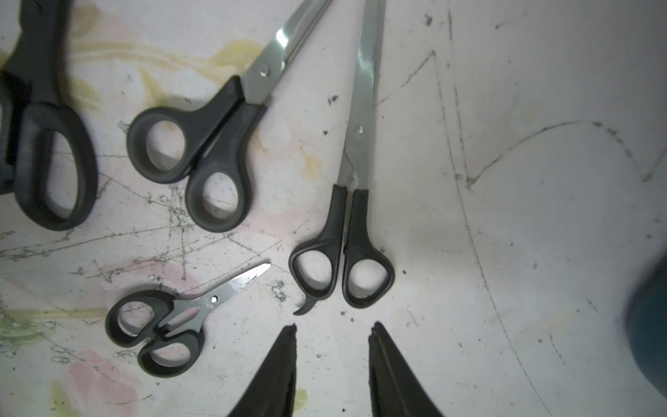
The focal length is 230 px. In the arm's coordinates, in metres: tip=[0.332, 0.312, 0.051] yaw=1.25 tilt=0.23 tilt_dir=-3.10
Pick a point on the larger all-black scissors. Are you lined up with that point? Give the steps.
Larger all-black scissors: pixel (219, 126)
Going straight down, the gripper lands at: (336, 290)
Offset right in the picture ≈ -0.053 m
Offset up in the picture ≈ 0.078 m
Picture right, in the arm's axes = (cos(yaw), sin(yaw)) = (cos(1.25), sin(1.25)) = (0.315, 0.949)
Picture up, in the arm's axes = (-sin(yaw), cos(yaw)) = (-0.949, 0.315)
Move = offset right · picture right + offset up · picture up = -0.053 · (0.315, 0.949) + 0.078 · (-0.949, 0.315) = (-0.091, -0.026) m
Goal = tip + move = (0.332, 0.312) + (-0.091, -0.026) = (0.241, 0.286) m
Length of the move = √((-0.091)² + (-0.026)²) = 0.095 m
Lined up (within 0.02 m)? 0.095 ≥ 0.02, so no
